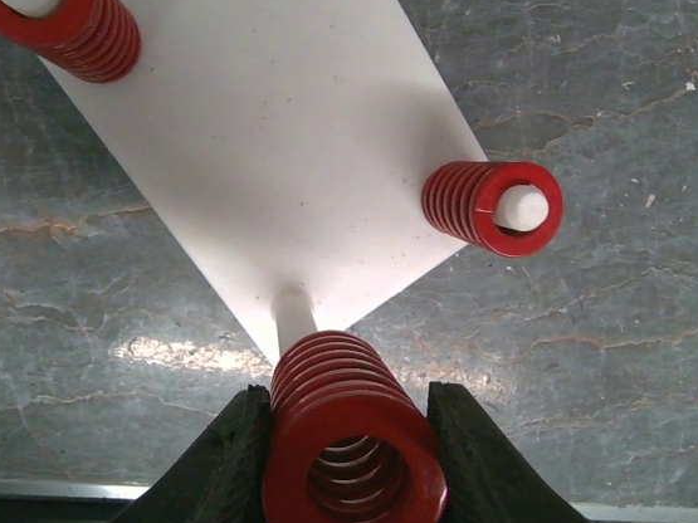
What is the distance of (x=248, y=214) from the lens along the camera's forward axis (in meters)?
0.19

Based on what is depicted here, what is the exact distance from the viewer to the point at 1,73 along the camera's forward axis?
187 millimetres

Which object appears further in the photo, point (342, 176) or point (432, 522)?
point (342, 176)

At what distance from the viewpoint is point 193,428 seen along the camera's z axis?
22.1cm

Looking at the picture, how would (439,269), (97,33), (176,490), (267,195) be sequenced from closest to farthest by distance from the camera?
(176,490)
(97,33)
(267,195)
(439,269)

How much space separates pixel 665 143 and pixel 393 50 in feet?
0.47

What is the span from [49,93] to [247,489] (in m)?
0.18

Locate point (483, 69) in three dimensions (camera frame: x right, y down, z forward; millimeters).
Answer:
(58, -82, 214)

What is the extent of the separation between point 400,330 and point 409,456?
14.4 centimetres

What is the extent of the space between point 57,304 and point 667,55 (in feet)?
0.94

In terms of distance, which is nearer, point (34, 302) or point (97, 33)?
point (97, 33)

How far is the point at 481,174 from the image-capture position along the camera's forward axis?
0.516 feet

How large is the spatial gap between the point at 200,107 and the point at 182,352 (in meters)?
0.10

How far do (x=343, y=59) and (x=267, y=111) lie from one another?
35 millimetres

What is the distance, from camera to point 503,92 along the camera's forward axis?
0.22 metres

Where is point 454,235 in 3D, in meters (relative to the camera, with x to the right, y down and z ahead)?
(0.039, -0.009, 0.181)

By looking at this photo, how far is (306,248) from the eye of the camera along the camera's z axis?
0.20 meters

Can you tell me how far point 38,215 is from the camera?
19.7 centimetres

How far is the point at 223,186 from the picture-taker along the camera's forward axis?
0.626 feet

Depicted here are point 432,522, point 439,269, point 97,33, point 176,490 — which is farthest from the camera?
point 439,269

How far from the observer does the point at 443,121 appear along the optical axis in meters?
0.20

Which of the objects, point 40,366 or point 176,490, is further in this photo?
point 40,366

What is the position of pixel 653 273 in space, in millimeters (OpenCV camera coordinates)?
(152, 6, 244)
